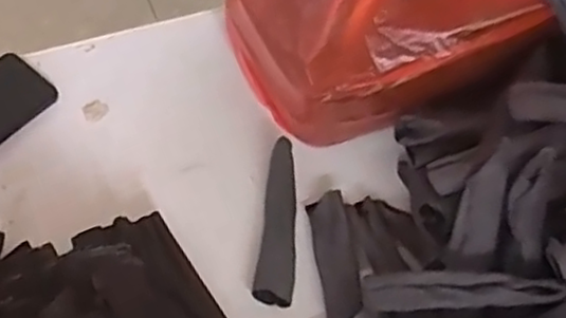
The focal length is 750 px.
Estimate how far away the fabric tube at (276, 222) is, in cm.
66.6
